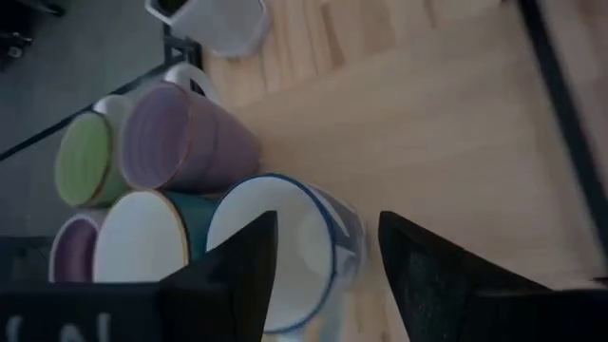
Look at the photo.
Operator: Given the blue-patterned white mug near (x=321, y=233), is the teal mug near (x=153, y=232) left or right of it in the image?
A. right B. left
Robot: B.
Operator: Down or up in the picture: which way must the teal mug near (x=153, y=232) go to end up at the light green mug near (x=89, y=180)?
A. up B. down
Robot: A.
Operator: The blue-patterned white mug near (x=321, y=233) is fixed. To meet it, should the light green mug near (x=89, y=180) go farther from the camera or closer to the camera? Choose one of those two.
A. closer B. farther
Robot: A.
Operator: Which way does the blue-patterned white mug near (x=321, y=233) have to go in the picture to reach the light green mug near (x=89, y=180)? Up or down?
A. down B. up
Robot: B.
